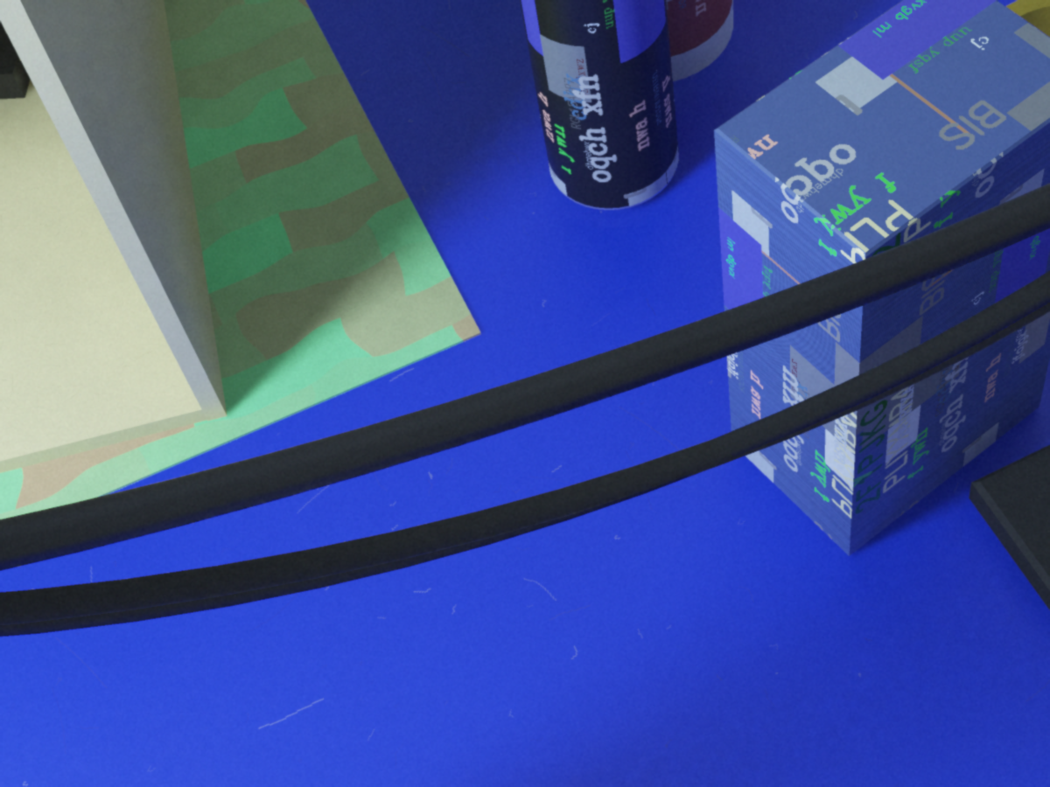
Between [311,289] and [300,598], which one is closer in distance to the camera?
[300,598]

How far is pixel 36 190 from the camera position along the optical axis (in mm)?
755

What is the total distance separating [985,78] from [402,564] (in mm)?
227

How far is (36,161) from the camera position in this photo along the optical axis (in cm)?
76.4

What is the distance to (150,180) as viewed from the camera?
2.134 feet

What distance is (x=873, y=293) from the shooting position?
1.331 ft

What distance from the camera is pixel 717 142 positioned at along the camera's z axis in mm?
514

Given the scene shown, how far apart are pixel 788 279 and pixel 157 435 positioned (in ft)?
0.904

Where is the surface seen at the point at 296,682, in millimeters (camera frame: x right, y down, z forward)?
(-80, 101, 625)

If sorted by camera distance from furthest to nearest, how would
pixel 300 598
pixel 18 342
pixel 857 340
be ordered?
pixel 18 342 → pixel 300 598 → pixel 857 340

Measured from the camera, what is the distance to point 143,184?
24.98 inches

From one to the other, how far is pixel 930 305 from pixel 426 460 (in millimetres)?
216

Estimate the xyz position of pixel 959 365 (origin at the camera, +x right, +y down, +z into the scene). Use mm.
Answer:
(139, -9, 573)

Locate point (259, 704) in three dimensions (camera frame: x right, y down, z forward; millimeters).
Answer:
(-92, 108, 622)

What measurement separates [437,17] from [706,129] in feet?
0.457

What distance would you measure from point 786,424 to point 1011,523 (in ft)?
0.650

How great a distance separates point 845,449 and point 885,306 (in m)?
0.075

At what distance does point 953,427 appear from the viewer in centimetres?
60.5

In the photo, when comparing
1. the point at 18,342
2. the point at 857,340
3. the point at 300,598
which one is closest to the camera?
the point at 857,340

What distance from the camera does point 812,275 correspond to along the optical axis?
514 millimetres

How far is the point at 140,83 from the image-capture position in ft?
2.252

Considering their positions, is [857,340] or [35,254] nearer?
[857,340]
